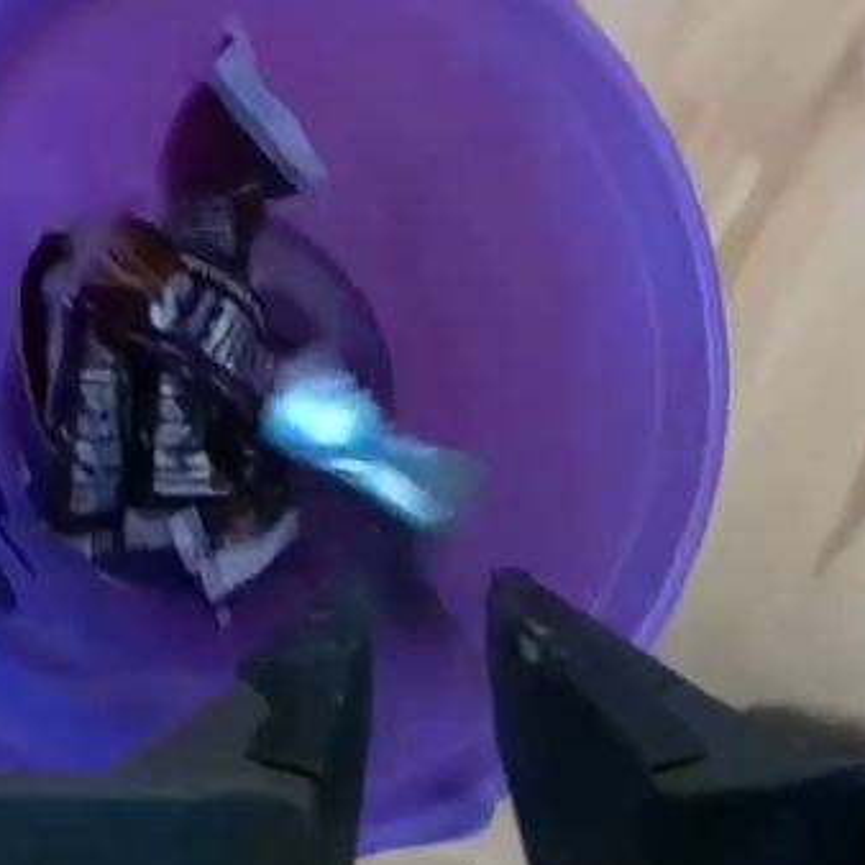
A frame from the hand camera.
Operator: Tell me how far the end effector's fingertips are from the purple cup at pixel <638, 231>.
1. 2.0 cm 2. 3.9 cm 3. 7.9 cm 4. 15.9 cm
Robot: 3. 7.9 cm
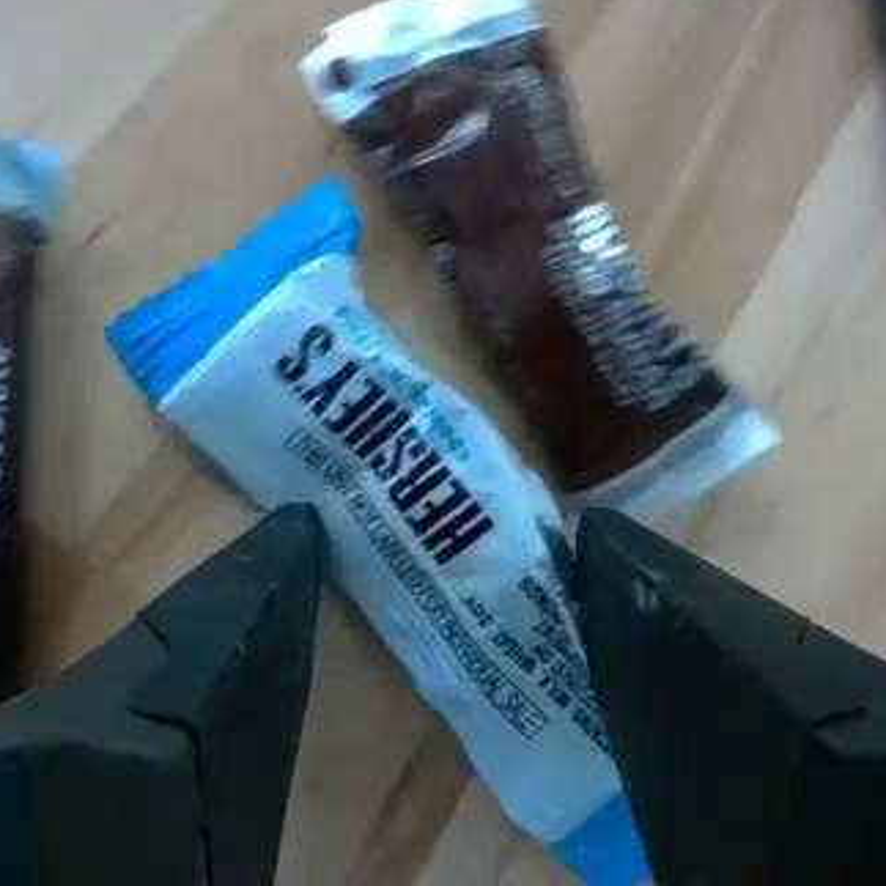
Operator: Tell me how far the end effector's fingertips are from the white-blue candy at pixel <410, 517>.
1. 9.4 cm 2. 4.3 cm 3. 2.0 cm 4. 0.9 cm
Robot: 4. 0.9 cm
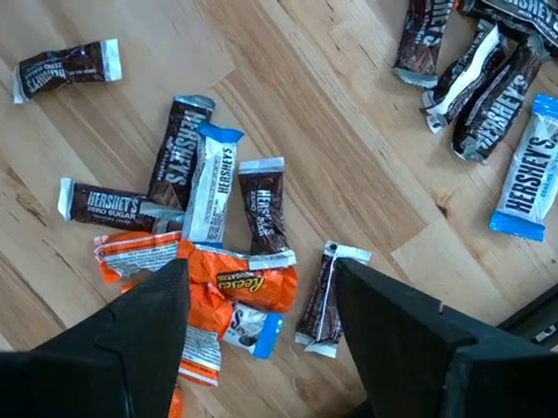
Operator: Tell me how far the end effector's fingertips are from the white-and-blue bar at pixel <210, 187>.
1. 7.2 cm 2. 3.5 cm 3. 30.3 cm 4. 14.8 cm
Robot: 4. 14.8 cm
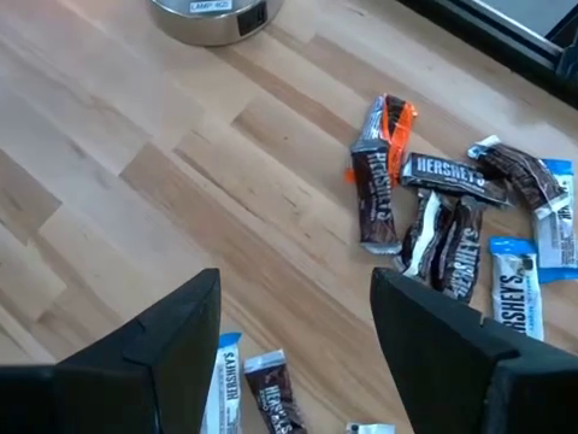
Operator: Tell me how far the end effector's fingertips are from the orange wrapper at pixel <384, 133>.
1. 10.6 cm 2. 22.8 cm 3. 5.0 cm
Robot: 2. 22.8 cm
